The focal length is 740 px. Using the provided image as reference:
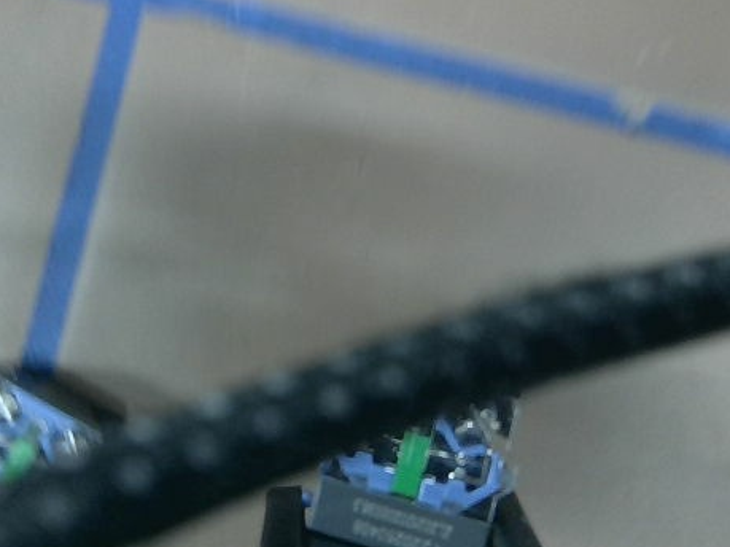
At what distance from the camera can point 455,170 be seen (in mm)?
225

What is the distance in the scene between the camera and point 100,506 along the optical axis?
0.611 ft

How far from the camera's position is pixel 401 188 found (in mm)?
224

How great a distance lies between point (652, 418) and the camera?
0.227 meters

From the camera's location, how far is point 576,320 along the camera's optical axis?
225 millimetres

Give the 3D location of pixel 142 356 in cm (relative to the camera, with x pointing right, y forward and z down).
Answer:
(-6.7, 21.8, 2.5)

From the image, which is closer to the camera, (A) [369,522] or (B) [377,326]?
(A) [369,522]

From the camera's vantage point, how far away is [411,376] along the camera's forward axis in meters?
0.190

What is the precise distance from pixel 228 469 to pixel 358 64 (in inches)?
4.88

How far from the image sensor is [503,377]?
0.219 m

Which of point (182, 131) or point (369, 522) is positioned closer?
point (369, 522)

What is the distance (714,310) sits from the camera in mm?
228

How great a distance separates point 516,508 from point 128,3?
0.179 m

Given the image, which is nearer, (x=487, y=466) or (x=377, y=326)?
(x=487, y=466)

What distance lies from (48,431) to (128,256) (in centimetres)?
5.6

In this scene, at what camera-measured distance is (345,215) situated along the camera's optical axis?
0.223 metres

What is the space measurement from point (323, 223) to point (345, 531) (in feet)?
0.343

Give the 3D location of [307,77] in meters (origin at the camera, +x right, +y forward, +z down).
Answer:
(-0.017, 0.223, -0.060)

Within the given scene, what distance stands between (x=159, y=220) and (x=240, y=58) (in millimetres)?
55

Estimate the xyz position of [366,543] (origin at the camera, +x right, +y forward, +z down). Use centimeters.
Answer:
(0.0, 14.0, 5.1)

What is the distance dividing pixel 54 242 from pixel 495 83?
141 millimetres
